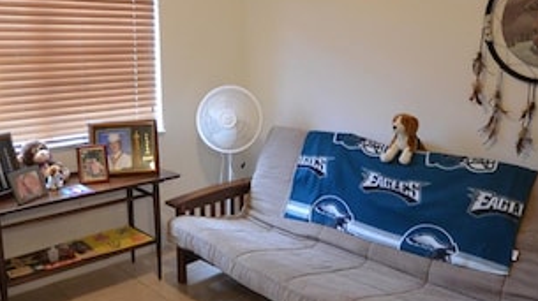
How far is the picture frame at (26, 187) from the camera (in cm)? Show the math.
Opposite edges: (21, 167), (31, 202)
Real size ≈ 18.1 cm
Size in pixels = √((31 − 21)² + (202 − 167)²) = 36 px
Focal length ≈ 470 px
Distance from the camera = focal length × real size / size in pixels = 470 × 18.1 / 36 = 236.3 cm
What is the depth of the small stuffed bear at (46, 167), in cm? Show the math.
Opposite edges: (24, 144), (64, 184)
Real size ≈ 30.9 cm
Size in pixels = √((64 − 24)² + (184 − 144)²) = 57 px
Distance from the camera = focal length × real size / size in pixels = 470 × 30.9 / 57 = 254.8 cm
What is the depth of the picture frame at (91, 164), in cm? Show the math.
Opposite edges: (93, 143), (93, 183)
Real size ≈ 22.6 cm
Size in pixels = 183 − 143 = 40 px
Distance from the camera = focal length × real size / size in pixels = 470 × 22.6 / 40 = 265.6 cm
